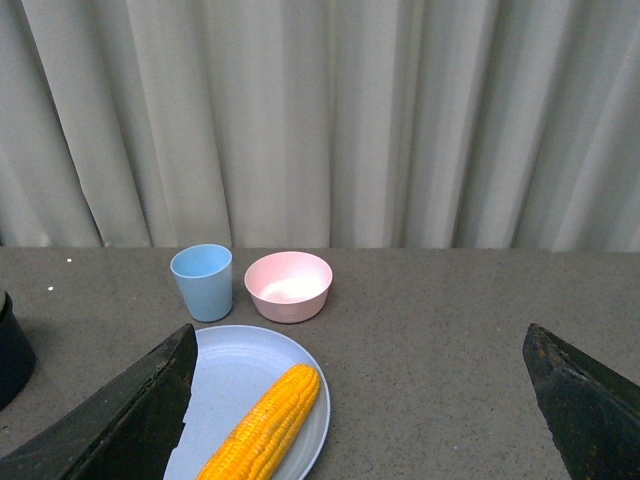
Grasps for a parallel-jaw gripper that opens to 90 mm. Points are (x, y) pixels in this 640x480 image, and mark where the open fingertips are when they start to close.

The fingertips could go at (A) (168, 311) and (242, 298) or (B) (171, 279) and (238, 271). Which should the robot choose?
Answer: B

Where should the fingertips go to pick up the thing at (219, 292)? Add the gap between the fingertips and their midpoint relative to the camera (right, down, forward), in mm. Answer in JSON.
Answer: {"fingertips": [[169, 283], [238, 270]], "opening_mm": 90, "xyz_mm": [-155, 43, 533]}

